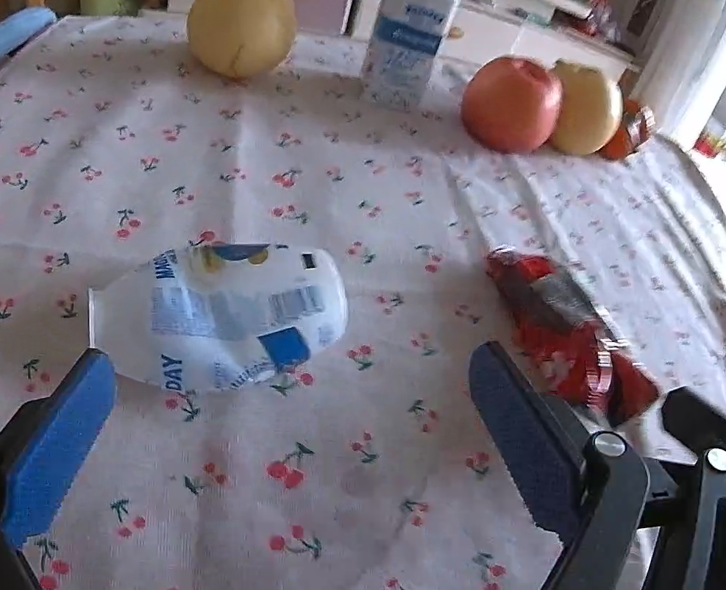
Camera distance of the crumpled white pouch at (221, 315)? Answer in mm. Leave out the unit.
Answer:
151
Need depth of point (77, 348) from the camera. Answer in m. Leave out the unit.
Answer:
0.149
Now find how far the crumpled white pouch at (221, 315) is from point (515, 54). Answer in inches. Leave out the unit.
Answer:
60.1
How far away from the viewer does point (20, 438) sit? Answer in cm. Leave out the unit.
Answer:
6.4
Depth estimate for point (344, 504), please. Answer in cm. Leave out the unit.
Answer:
14.9
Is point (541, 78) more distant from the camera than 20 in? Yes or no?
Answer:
No.
